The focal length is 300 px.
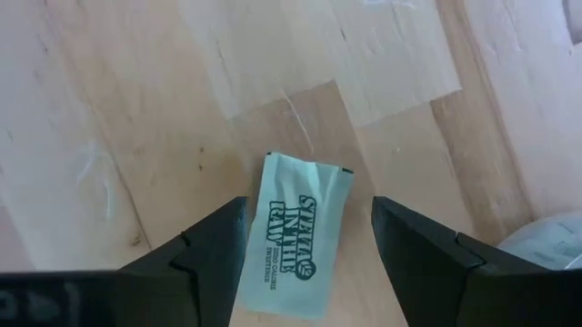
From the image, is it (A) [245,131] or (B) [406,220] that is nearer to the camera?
(B) [406,220]

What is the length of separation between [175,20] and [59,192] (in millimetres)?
77

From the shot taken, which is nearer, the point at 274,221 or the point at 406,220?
the point at 406,220

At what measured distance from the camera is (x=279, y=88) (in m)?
0.108

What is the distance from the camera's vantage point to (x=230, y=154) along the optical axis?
110mm

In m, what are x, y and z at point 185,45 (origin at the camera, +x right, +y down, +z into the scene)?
(-0.037, -0.042, 0.105)

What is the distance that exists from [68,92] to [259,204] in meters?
0.081

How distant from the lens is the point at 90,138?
0.108 meters

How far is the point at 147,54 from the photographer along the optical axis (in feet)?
0.346

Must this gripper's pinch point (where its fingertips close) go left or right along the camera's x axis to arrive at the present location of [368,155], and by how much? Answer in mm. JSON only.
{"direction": "right", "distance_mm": 19}

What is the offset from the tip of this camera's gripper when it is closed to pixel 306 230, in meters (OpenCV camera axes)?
(-0.004, 0.007, 0.001)

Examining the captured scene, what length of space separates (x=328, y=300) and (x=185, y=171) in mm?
74

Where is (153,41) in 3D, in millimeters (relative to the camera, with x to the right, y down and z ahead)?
(-49, -43, 105)

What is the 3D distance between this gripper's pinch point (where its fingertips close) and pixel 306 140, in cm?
2.7

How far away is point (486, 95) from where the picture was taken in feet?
0.358

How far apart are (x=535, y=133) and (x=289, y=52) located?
9.8 centimetres

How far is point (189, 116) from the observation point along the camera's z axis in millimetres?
108

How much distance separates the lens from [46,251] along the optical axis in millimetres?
112

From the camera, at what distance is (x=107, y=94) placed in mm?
107

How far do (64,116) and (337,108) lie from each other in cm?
10.1

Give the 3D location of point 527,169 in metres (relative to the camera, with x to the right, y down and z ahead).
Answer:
(0.092, 0.003, 0.112)

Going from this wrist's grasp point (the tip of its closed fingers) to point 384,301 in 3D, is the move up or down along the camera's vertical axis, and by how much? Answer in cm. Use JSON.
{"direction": "down", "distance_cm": 3.7}

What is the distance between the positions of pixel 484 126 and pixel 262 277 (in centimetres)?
10.1

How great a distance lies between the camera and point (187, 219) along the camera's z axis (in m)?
0.112

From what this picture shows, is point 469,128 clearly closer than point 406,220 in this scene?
No
